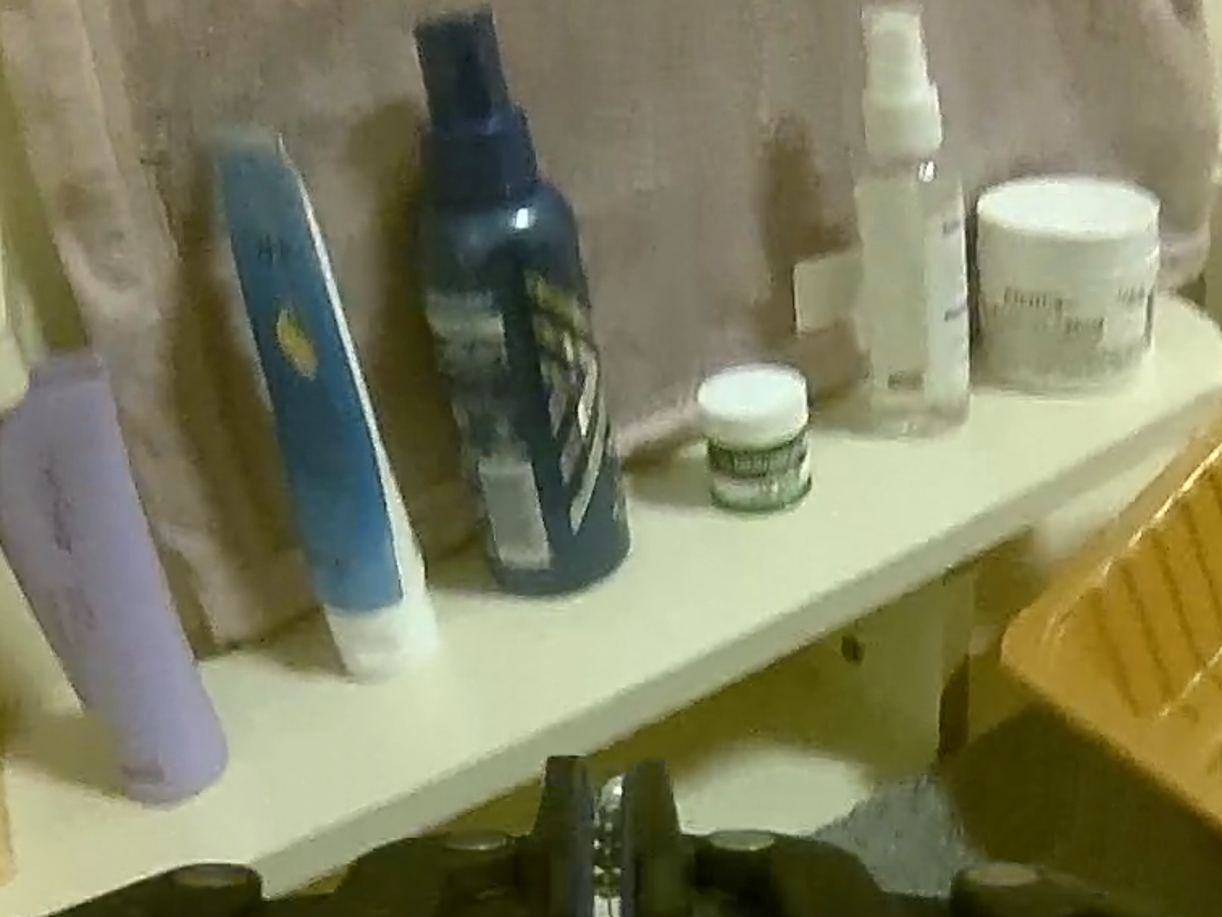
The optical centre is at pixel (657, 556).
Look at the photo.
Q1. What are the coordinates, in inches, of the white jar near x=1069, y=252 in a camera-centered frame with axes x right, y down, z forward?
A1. (5.5, -2.9, 13.8)

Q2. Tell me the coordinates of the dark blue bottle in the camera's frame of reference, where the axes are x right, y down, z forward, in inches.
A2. (-1.0, -1.8, 10.9)

